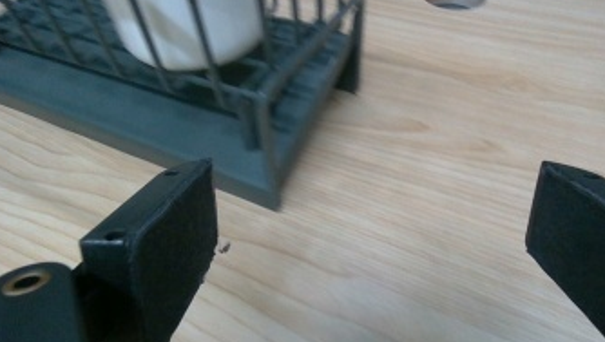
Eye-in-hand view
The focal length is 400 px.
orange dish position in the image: not in frame
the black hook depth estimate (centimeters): no black hook visible
the point at x=9, y=241 depth from viewpoint (centimeters): 18
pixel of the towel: no towel in view
foreground pick, the cup vs the point at x=131, y=333: point at x=131, y=333
